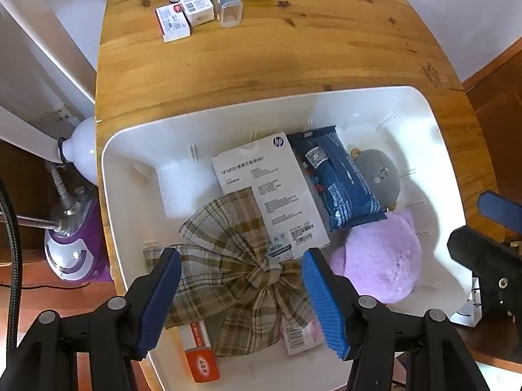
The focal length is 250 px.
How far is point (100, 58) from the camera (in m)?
0.253
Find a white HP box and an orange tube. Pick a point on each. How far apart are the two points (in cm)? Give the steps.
White HP box: pixel (272, 194), depth ≈ 22.1 cm
Orange tube: pixel (202, 360), depth ≈ 17.7 cm
Difference across the image ≈ 15.2 cm
Depth difference = 22.1 − 17.7 = 4.4 cm
Distance = √(difference across the image² + depth difference²) = √(15.2² + 4.4²) = 15.8 cm
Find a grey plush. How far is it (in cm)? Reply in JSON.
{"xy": [379, 177], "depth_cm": 23.8}
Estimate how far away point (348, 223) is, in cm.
21.8
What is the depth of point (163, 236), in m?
0.219
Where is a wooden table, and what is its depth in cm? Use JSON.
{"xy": [321, 50], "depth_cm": 28.8}
